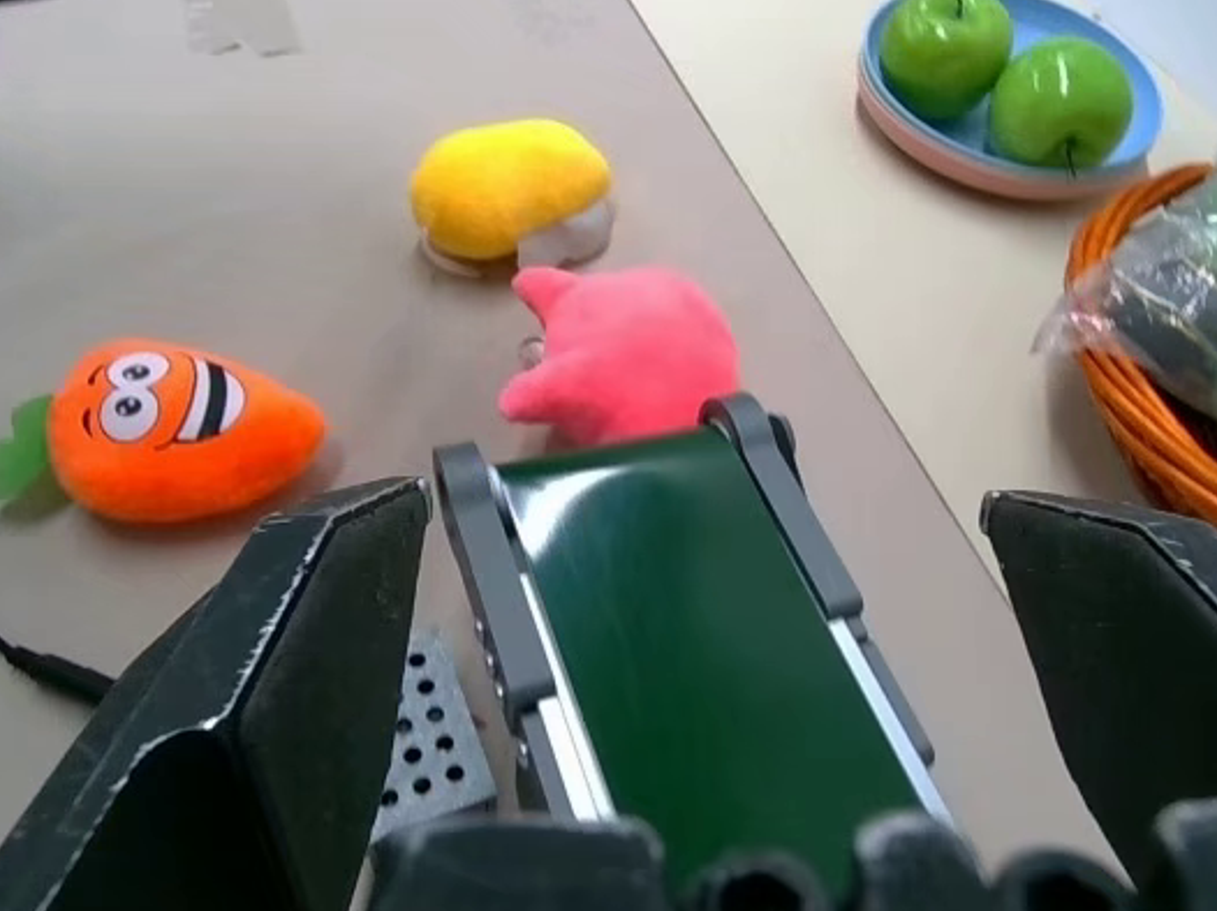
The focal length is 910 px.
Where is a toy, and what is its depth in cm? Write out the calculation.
Position in the image: (639, 345)
Opposite edges: (543, 357), (735, 353)
Apparent size = sqrt((735 - 543)^2 + (357 - 353)^2) = 192 px
Physical size: about 8.0 cm
Depth = focal length * physical size / apparent size = 910 * 8.0 / 192 = 37.9 cm
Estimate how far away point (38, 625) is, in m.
0.304
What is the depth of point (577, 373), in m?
0.352
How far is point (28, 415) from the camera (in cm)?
34.1
